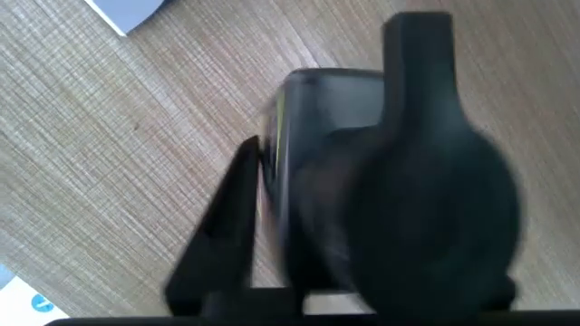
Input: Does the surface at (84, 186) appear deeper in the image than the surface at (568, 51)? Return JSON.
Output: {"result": false}
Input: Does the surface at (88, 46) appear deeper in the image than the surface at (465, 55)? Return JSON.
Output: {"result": false}
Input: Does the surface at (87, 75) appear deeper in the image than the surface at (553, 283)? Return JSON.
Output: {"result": false}
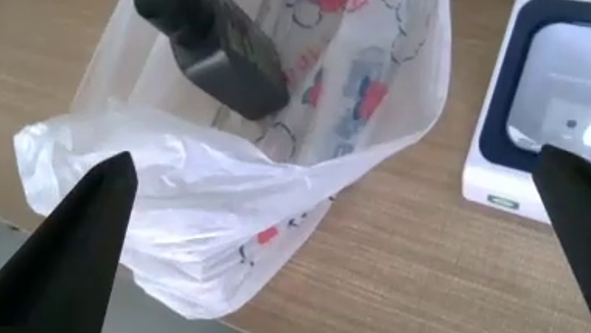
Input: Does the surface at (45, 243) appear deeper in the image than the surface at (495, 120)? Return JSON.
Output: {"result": false}
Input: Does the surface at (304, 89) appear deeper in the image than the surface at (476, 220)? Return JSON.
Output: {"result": true}
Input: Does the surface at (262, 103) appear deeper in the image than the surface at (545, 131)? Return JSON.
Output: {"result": true}
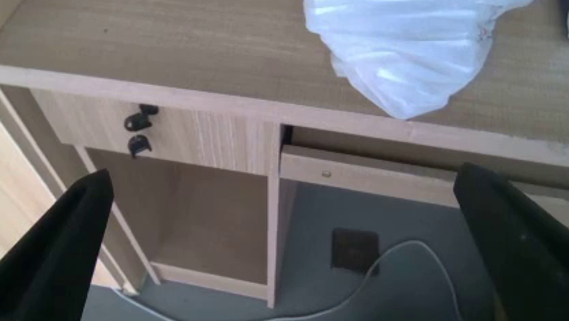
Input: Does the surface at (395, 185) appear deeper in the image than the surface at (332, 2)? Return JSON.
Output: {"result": true}
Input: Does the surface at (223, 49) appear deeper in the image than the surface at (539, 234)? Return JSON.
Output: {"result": true}
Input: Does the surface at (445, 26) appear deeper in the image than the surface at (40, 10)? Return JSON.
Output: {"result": false}
